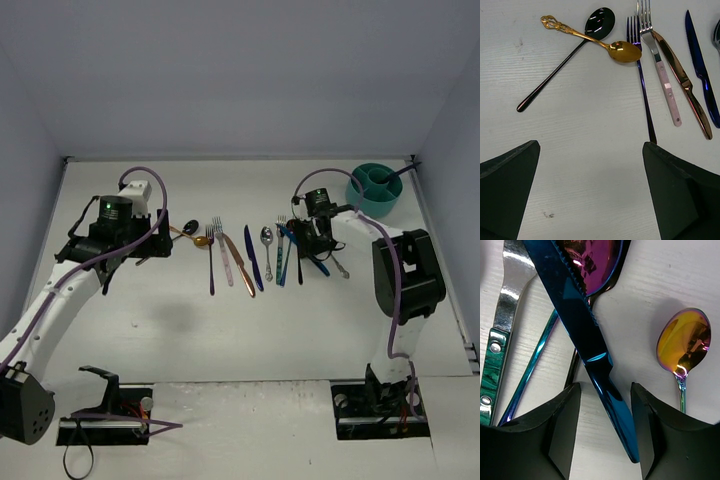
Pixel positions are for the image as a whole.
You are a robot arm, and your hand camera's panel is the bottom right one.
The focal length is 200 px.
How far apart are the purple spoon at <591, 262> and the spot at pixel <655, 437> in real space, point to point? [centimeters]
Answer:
Somewhere around 9.4 cm.
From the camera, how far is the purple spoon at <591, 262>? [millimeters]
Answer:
109 mm.
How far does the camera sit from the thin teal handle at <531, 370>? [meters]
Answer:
The thin teal handle at <531, 370> sits about 0.143 m away.
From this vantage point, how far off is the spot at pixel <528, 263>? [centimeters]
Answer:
Estimated at 11.4 cm.
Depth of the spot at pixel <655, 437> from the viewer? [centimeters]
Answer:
Looks like 7.4 cm.
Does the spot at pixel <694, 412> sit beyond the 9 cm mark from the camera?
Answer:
Yes.
